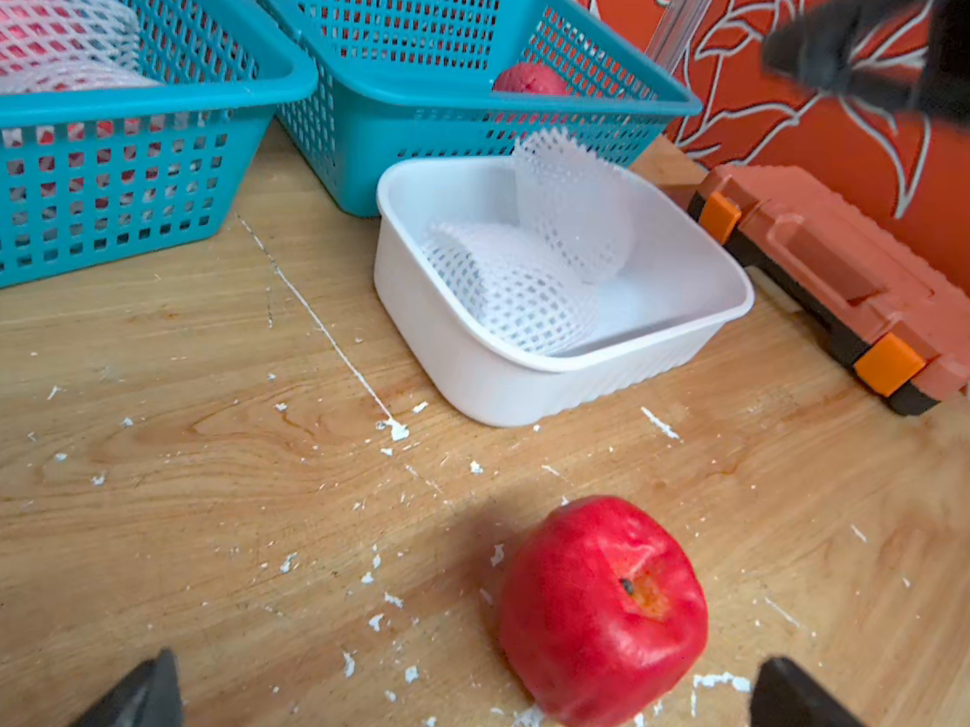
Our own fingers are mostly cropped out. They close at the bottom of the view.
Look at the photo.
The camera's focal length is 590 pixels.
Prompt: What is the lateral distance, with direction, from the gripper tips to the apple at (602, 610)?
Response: right 4.3 cm

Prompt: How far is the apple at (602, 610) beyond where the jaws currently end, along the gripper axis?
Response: approximately 7.5 cm

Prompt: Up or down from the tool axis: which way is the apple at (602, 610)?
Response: down

